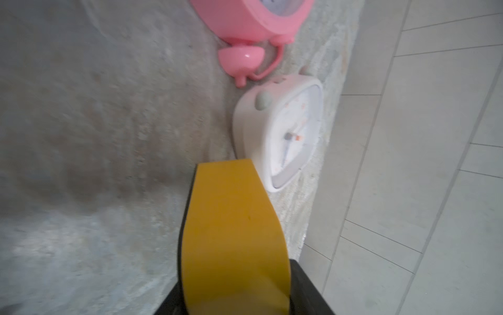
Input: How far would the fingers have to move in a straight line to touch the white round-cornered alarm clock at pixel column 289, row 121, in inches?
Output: 4.8 inches
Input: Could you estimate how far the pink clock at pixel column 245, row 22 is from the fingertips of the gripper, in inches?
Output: 5.3 inches
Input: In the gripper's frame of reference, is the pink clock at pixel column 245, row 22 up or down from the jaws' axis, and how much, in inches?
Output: 4.4 inches up
